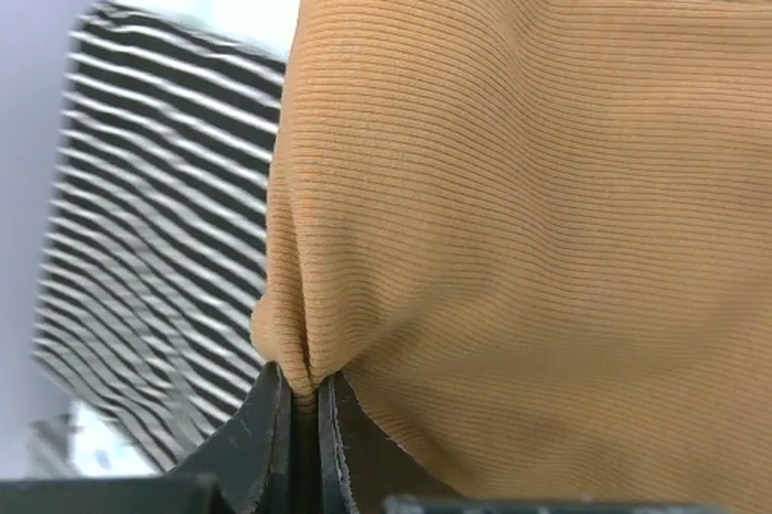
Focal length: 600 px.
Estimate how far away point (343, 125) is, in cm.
13.3
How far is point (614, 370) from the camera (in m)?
0.172
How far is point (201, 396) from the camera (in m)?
0.292
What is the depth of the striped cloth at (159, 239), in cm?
31.3
